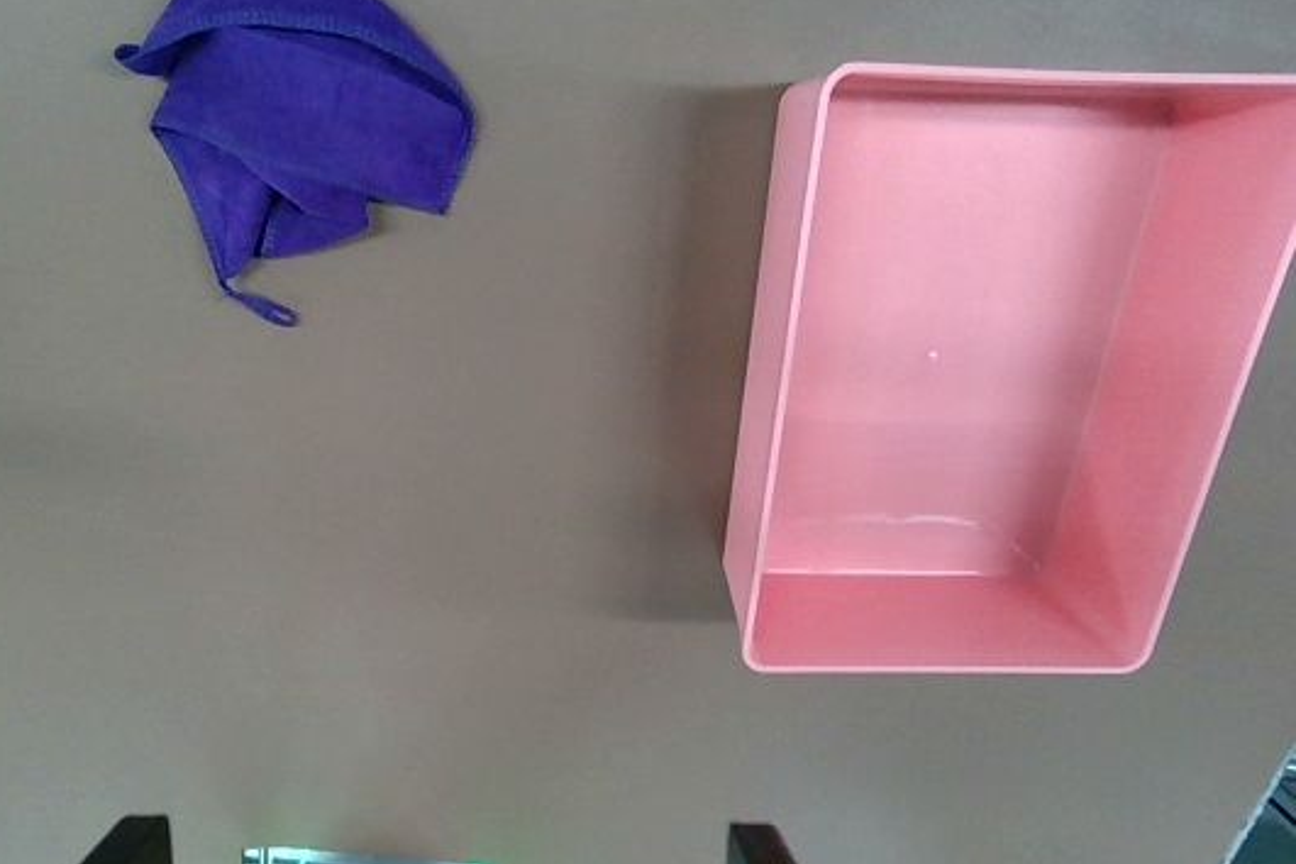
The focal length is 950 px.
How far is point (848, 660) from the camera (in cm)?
54.4
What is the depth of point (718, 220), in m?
0.540
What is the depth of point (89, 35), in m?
0.492
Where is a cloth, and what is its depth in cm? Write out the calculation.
Pixel: (306, 108)
Edge pixels: (181, 184), (401, 21)
Size in the image = sqrt((401 - 181)^2 + (184 - 21)^2) = 274 px
Actual size ≈ 14.9 cm
Distance from the camera = focal length * actual size / size in the image = 950 * 14.9 / 274 = 51.7 cm
